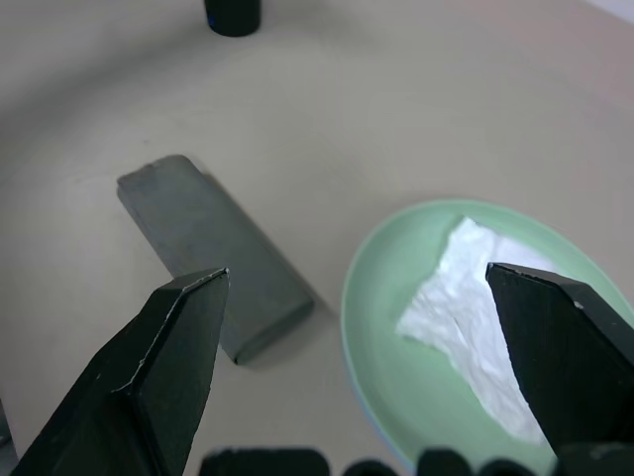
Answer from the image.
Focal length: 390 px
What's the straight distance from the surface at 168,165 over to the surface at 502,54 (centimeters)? 38.5 cm
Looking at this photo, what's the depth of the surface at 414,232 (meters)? 0.273 m
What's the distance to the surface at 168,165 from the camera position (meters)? 0.289 m
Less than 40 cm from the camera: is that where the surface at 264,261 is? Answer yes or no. Yes
